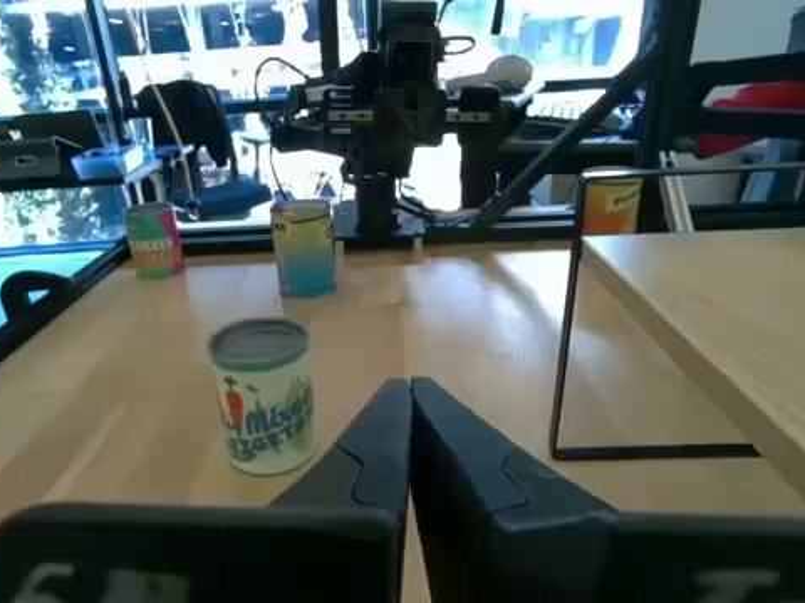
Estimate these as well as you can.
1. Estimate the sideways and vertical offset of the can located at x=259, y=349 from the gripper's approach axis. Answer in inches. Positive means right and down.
-2.8, 3.4
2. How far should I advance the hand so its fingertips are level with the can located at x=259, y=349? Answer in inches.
8.5
